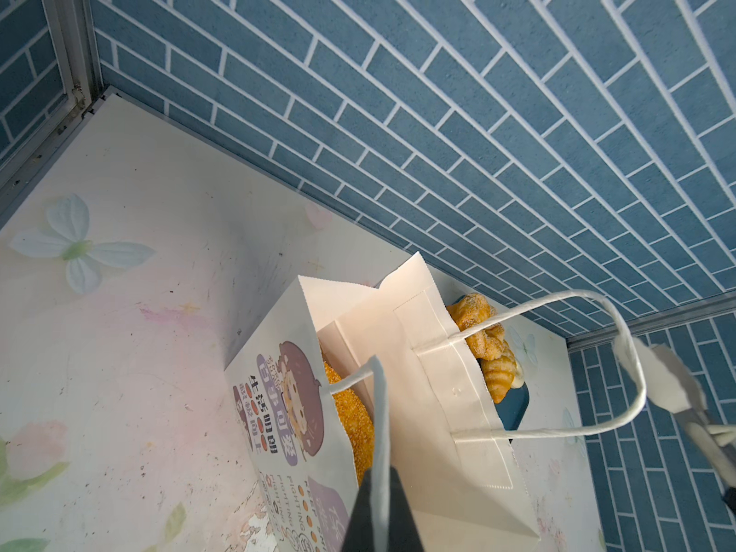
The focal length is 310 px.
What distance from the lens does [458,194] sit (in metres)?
0.570

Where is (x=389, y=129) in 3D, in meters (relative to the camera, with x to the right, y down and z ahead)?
(0.034, -0.209, 0.495)

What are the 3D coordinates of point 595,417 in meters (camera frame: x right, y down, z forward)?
(0.633, 0.368, 0.808)

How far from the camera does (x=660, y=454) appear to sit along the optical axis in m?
0.680

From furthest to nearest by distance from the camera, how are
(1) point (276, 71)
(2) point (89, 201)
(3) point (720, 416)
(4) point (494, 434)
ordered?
(3) point (720, 416)
(1) point (276, 71)
(2) point (89, 201)
(4) point (494, 434)

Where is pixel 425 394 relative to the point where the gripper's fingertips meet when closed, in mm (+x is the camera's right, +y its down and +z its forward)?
(44, 34, 156)

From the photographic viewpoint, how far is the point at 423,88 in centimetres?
44.2

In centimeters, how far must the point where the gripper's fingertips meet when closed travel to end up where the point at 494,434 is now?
17.0

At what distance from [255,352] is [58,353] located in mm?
220

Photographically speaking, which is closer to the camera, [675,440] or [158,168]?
[158,168]

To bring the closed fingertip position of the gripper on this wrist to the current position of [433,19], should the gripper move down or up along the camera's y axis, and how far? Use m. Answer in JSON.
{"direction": "up", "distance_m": 0.337}

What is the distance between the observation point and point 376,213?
0.628 meters

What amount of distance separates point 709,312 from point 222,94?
1.105 meters

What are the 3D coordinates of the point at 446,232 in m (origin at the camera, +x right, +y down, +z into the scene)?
(0.164, -0.081, 0.644)

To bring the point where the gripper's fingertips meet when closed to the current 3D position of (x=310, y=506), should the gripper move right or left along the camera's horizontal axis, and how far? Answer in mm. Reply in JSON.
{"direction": "left", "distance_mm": 43}

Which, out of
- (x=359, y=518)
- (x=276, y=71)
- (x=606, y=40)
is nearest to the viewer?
(x=359, y=518)

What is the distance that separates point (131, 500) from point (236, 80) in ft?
1.643

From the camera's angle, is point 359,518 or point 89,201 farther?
point 89,201

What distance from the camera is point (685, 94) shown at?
0.400 meters

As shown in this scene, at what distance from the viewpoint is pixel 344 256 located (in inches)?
23.07

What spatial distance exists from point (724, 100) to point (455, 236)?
1.299 ft

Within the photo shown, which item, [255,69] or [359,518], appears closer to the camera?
[359,518]

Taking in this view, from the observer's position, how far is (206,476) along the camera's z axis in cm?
34.1

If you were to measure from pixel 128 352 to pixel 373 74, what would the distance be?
0.440 m

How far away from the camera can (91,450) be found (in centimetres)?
30.4

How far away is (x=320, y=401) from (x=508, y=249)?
0.603 m

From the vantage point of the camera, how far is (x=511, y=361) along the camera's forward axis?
1.857 ft
